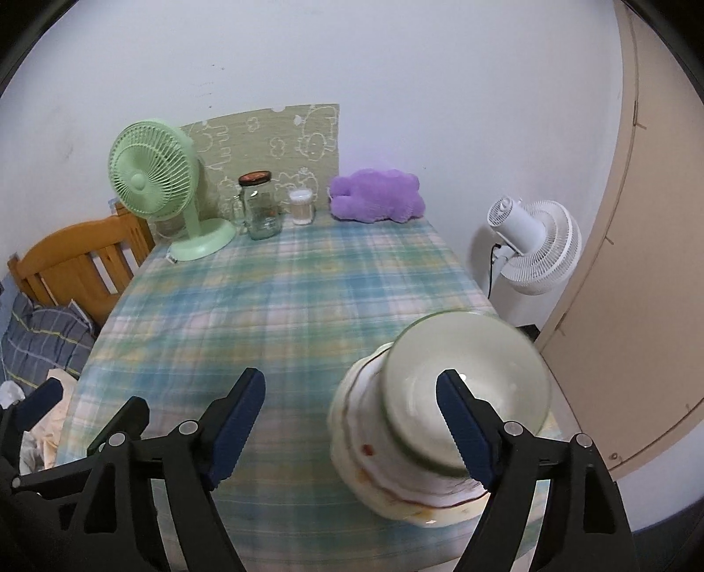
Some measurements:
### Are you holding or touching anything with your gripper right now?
One finger overlaps the bowl in view, but it isn't clear whether I'm touching it.

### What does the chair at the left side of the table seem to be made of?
Wood

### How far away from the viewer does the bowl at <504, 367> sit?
7 inches

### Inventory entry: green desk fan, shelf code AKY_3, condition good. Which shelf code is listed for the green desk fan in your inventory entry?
AKY_3

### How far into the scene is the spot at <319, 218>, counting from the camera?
25 inches

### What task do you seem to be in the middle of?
I seem to be handling dishes on a table, stacking or unstacking a bowl and plates.

